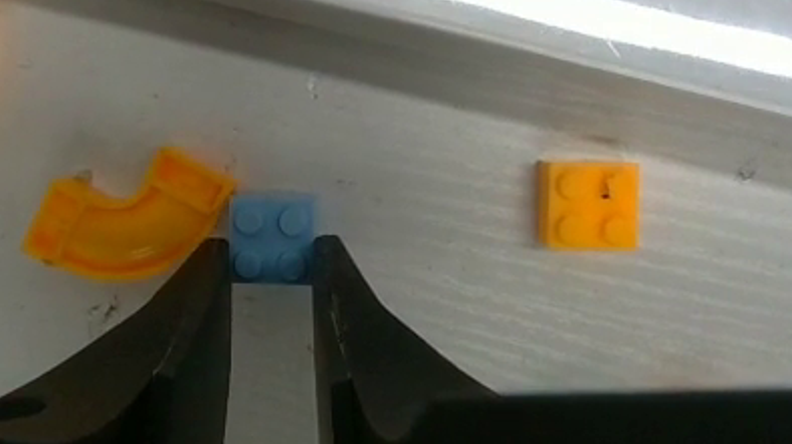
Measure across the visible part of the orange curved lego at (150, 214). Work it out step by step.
True size ≈ 4.3 cm
Opposite edges: (27, 252), (233, 190)
Size in pixels = √((233 − 27)² + (252 − 190)²) = 215 px
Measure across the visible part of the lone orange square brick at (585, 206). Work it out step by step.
True size ≈ 1.6 cm
Opposite edges: (585, 250), (587, 162)
Size in pixels = √((587 − 585)² + (250 − 162)²) = 88 px
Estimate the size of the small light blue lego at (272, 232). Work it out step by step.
True size ≈ 1.6 cm
Opposite edges: (272, 195), (272, 282)
Size in pixels = 282 − 195 = 87 px
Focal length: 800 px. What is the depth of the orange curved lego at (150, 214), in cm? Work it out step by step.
Depth = focal length × true size / size in pixels = 800 × 4.3 / 215 = 16.0 cm
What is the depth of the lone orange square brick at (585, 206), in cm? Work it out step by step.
Depth = focal length × true size / size in pixels = 800 × 1.6 / 88 = 14.5 cm
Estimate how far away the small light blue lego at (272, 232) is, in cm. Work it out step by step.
Depth = focal length × true size / size in pixels = 800 × 1.6 / 87 = 14.7 cm
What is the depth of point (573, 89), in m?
0.149
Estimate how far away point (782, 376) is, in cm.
14.9
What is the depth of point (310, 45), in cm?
15.5
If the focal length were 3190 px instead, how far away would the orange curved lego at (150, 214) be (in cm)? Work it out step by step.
Depth = focal length × true size / size in pixels = 3190 × 4.3 / 215 = 63.8 cm
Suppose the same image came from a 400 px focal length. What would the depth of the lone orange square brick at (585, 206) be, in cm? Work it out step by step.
Depth = focal length × true size / size in pixels = 400 × 1.6 / 88 = 7.3 cm
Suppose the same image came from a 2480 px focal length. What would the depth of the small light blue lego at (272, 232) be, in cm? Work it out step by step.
Depth = focal length × true size / size in pixels = 2480 × 1.6 / 87 = 45.6 cm
